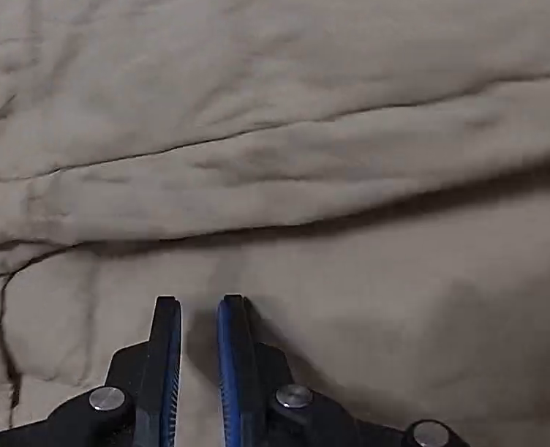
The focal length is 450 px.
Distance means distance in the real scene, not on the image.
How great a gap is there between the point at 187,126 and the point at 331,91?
1.69 inches

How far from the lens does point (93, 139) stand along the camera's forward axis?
0.457ft

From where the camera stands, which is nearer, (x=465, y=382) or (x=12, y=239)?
(x=465, y=382)

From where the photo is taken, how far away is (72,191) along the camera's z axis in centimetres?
14.4

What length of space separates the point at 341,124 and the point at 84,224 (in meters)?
0.091

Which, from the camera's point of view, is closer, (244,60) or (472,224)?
(472,224)

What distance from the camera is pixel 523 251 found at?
0.299ft

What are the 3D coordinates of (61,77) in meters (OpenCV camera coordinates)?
(-0.077, -0.053, 0.146)

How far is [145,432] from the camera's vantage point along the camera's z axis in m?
0.073

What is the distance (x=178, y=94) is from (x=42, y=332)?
0.117 metres

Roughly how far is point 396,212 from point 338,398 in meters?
0.049

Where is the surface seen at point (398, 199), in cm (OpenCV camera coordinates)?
(3.0, -0.6, 10.7)

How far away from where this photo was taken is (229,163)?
0.121m

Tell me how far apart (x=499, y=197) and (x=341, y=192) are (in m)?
0.040

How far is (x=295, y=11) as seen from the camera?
4.37 inches

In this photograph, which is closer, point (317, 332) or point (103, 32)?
point (317, 332)

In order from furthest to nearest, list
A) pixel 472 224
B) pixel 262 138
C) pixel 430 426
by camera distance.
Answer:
pixel 262 138, pixel 472 224, pixel 430 426

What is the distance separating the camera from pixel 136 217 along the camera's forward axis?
0.135 metres

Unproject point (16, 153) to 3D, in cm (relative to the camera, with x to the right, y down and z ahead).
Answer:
(-10.3, -2.8, 15.8)

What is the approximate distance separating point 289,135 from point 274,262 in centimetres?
3.4

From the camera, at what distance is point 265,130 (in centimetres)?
11.6

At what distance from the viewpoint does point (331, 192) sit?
11.2 centimetres

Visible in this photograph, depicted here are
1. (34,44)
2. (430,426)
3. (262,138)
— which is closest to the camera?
(430,426)
